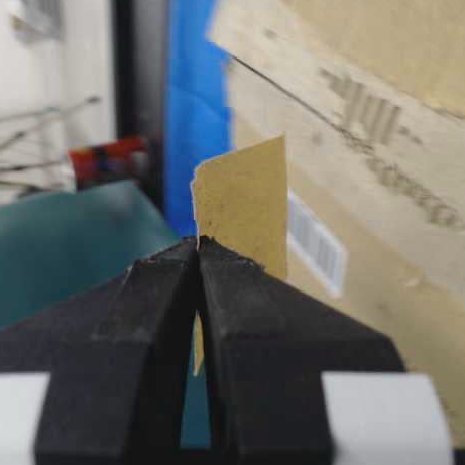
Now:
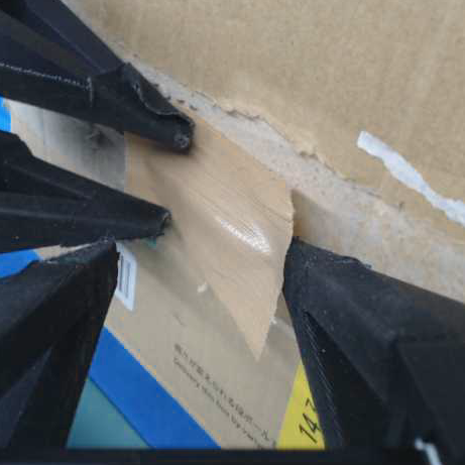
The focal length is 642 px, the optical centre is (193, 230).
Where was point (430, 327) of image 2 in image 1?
on the gripper
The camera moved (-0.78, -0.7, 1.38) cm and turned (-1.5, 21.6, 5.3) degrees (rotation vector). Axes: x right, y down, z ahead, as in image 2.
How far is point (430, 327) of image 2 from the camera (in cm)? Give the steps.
In image 1: it moves with the camera, so can't triangulate
Estimated depth ≈ 8.2 cm
